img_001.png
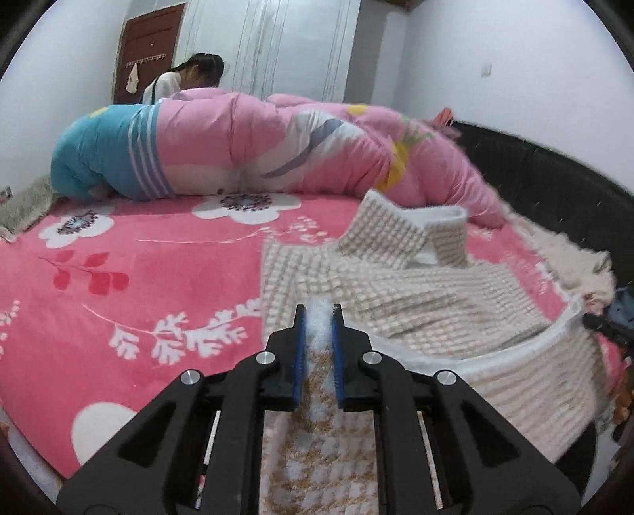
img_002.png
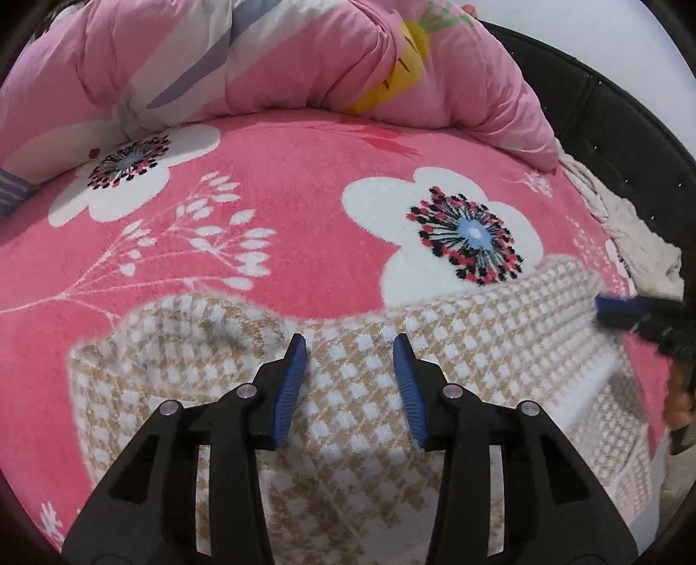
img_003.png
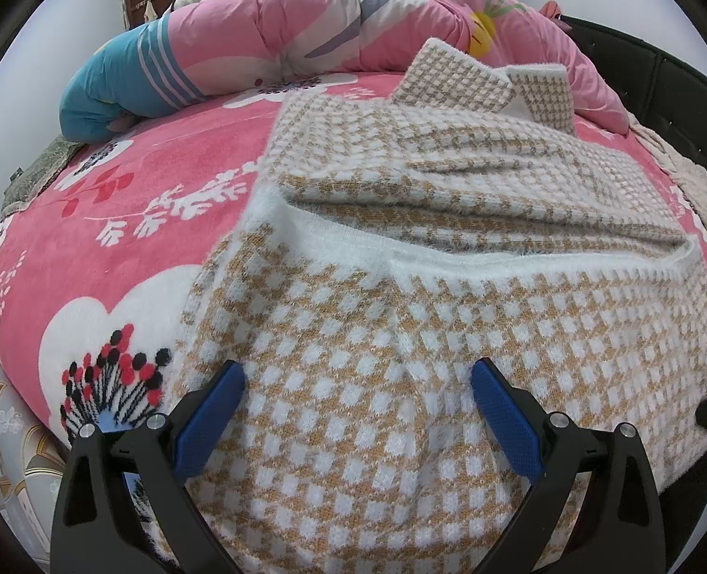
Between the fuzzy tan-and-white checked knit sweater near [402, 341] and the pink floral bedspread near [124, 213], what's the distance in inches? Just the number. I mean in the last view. 10.5
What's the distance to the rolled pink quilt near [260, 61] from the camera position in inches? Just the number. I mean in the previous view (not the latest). 9.3
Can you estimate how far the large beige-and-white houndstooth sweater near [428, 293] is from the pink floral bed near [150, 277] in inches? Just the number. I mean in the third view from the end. 14.0
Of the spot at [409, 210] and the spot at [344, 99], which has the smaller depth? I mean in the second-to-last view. spot at [409, 210]
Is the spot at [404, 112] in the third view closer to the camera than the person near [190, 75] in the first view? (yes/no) Yes.
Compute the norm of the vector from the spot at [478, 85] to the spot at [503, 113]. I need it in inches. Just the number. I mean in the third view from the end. 13.3
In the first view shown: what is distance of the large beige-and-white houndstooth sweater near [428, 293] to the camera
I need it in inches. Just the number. 10.3
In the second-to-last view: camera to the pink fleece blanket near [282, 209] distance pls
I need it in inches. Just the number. 8.4
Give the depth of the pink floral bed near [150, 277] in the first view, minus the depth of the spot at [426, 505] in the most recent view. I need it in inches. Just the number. 7.7
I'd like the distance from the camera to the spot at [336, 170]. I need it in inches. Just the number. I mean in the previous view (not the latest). 10.3
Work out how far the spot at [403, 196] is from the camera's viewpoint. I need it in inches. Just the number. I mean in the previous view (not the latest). 10.1
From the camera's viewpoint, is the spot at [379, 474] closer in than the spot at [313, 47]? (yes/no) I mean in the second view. Yes.
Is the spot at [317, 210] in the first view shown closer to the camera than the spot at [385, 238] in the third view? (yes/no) No.
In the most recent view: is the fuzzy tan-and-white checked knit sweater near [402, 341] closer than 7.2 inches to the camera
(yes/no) Yes.
